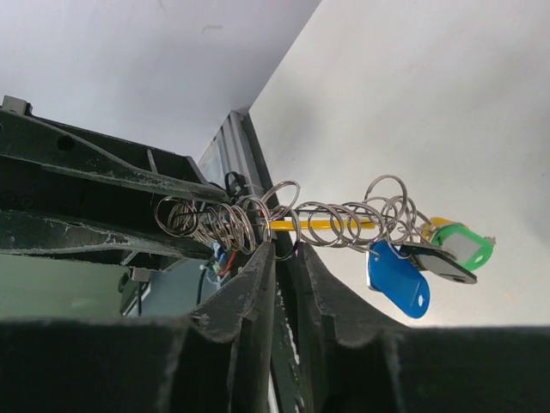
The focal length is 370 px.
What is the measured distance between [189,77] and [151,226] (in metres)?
0.564

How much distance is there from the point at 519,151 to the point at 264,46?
542mm

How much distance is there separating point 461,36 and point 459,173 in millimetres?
139

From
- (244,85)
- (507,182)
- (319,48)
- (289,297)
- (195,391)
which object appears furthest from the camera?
(244,85)

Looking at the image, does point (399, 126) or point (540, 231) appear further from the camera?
point (399, 126)

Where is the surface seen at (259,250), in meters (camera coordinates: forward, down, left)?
(0.132, 0.016, 0.006)

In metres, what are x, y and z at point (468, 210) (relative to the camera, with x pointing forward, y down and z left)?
(0.274, 0.003, -0.147)

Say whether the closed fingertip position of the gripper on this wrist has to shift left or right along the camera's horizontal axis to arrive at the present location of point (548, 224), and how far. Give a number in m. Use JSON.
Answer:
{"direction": "right", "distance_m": 0.169}

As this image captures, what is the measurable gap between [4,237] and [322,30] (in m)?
0.519

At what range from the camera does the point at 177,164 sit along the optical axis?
209mm

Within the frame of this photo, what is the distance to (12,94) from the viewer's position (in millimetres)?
671

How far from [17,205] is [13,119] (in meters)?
0.042

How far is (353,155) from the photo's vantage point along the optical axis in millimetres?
406

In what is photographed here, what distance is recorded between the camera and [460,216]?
0.910 ft

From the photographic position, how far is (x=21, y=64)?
0.640m

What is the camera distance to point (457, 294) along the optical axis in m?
0.260

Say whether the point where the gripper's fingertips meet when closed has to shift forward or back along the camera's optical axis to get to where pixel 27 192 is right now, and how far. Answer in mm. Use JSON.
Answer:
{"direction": "forward", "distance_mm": 36}

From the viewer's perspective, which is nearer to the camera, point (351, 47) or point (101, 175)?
point (101, 175)

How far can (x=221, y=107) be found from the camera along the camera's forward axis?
2.475 ft

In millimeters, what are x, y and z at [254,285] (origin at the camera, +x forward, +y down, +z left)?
(98, 21, 5)

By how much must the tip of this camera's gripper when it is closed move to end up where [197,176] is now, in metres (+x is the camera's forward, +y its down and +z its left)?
(0.049, -0.033, 0.045)

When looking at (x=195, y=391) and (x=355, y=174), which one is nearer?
(x=195, y=391)

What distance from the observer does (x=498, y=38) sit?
0.984 ft

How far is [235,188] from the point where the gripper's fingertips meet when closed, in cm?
46.6

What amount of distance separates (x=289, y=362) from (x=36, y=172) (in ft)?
0.969

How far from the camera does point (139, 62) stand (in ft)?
2.203

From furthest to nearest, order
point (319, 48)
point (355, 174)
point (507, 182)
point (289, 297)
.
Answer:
point (319, 48)
point (289, 297)
point (355, 174)
point (507, 182)
